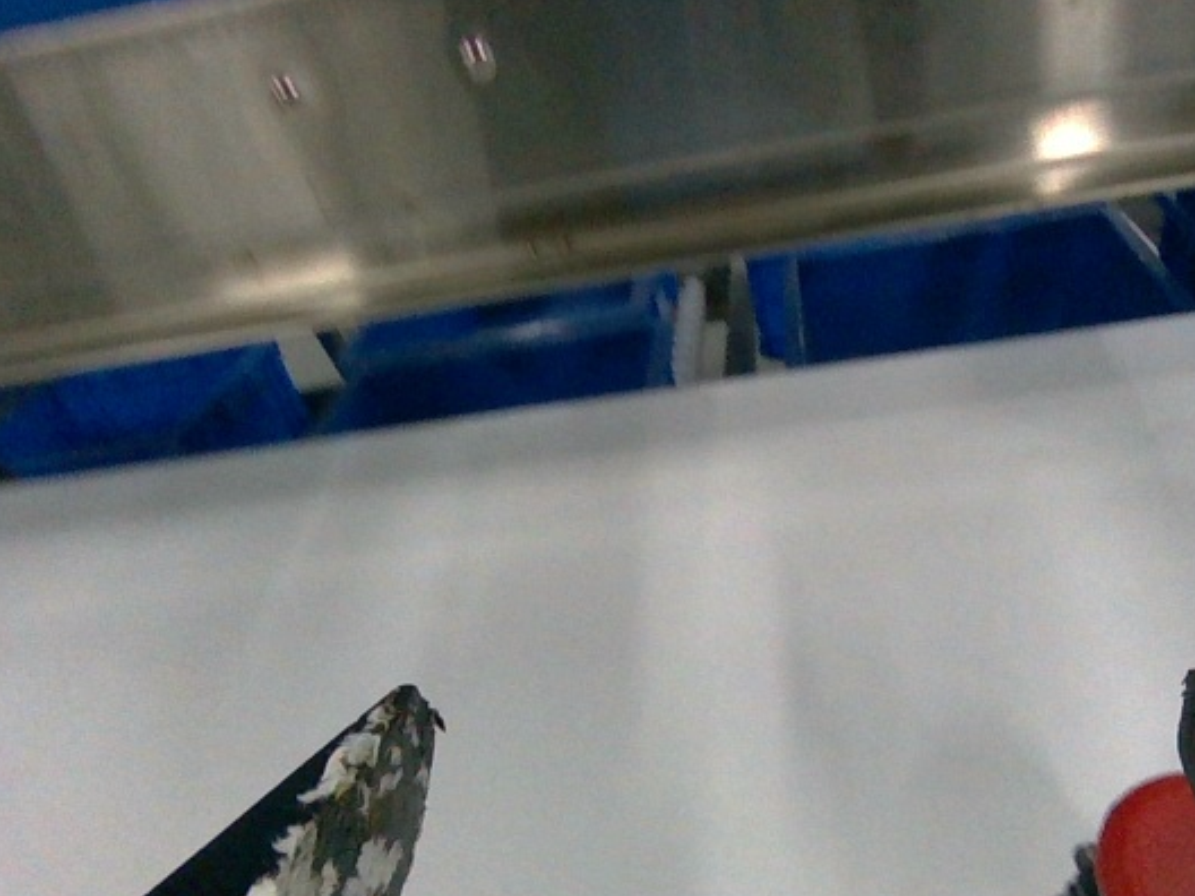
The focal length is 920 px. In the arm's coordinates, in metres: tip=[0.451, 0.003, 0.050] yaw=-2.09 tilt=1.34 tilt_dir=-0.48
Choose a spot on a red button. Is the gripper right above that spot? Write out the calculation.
Red button: pixel (1144, 881)
Where the gripper would land: below the picture
Error right in the picture ≈ 0.046 m
Error up in the picture ≈ 0.007 m
Picture right, in the arm's axes = (cos(yaw), sin(yaw)) = (cos(-2.09), sin(-2.09)) = (-0.496, -0.868)
Picture up, in the arm's axes = (-sin(yaw), cos(yaw)) = (0.868, -0.496)
Move = error right × picture right + error up × picture up = 0.046 × (-0.496, -0.868) + 0.007 × (0.868, -0.496) = (-0.017, -0.043) m
New position = tip + move = (0.451, 0.003) + (-0.017, -0.043) = (0.434, -0.040) m
Distance to move = √((-0.017)² + (-0.043)²) = 0.046 m
Lined up (within 0.02 m)? 0.046 ≥ 0.02, so no
